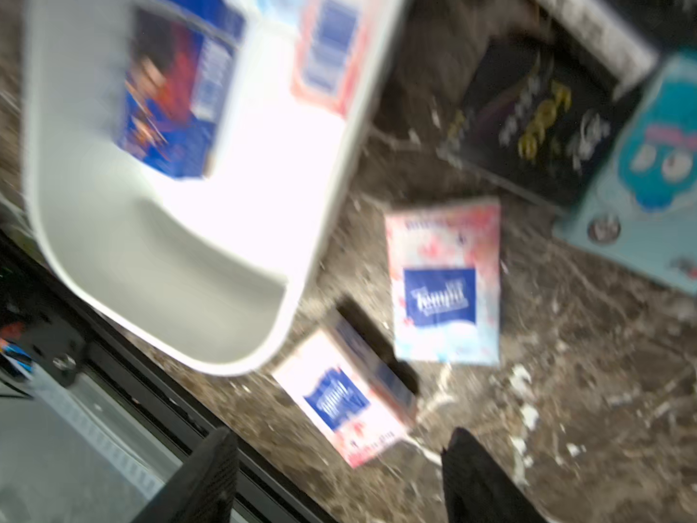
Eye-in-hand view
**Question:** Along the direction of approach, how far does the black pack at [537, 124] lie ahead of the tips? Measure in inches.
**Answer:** 3.4 in

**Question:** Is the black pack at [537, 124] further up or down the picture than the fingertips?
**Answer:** up

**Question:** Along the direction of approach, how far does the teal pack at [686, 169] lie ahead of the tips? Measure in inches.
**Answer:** 2.4 in

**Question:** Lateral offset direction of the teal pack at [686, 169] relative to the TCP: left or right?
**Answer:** right

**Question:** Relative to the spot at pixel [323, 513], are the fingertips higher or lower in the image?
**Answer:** higher

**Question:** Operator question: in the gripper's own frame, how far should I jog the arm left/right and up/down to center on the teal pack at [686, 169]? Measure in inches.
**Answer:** right: 5.2 in, up: 2.4 in

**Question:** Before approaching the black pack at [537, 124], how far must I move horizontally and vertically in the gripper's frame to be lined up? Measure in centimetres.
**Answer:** right: 8.6 cm, up: 7.2 cm

